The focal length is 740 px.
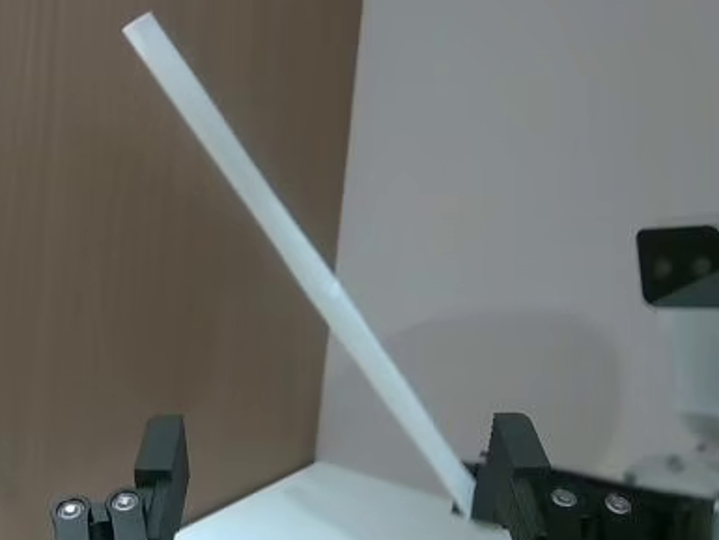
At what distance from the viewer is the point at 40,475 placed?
0.53 meters

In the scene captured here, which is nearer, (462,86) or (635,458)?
(635,458)

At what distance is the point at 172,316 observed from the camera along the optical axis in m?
0.64

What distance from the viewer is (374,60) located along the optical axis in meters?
0.87

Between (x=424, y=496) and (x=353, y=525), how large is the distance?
0.13 meters

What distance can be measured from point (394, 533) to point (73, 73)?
52.4cm

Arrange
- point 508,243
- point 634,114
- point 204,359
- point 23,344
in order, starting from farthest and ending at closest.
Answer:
point 508,243
point 634,114
point 204,359
point 23,344

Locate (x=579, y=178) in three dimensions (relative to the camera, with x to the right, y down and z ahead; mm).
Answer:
(225, -94, 772)

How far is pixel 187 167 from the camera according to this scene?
63.3 centimetres

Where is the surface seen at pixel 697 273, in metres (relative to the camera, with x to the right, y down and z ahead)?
(0.154, 0.002, 0.346)

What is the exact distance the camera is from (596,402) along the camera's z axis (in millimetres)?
775

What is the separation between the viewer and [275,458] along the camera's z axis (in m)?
0.84

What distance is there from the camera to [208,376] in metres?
0.71

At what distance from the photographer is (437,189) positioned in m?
0.84

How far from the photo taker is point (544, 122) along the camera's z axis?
0.79m

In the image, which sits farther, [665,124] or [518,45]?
[518,45]

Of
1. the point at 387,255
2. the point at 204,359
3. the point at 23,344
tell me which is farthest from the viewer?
the point at 387,255

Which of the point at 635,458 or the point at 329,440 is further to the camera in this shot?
the point at 329,440

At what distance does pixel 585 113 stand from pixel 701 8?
0.14 m

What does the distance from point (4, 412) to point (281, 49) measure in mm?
431

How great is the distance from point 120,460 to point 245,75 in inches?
14.39

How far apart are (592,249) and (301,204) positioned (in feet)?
1.02

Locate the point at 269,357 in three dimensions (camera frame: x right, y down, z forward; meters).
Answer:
(-0.099, 0.096, 0.800)
